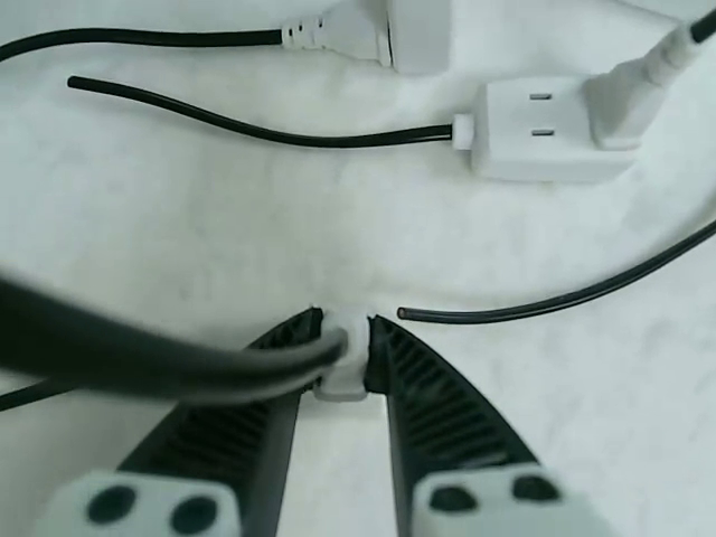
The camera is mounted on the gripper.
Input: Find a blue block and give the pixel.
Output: I can't find the blue block in this picture.
Input: Is the surface at <177, 460> at a shallower depth than the surface at <366, 253>? Yes or no?
Output: yes
Input: Where in the image do you see a white two-prong plug, and how far from the camera (in centimetres)?
Output: <339, 376>, 12 centimetres
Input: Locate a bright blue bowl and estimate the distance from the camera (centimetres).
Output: I can't tell, because I don't see any bright blue bowl.
Input: i need the depth for the surface at <336, 350>
A rough figure will do.
Output: The camera is 12 centimetres from the surface at <336, 350>.
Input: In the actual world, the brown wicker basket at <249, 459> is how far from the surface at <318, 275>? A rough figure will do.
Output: The camera can't see the brown wicker basket from here.
Input: distance camera the white outlet block at <536, 128>
A rough figure will do.
Output: About 16 centimetres from the camera.
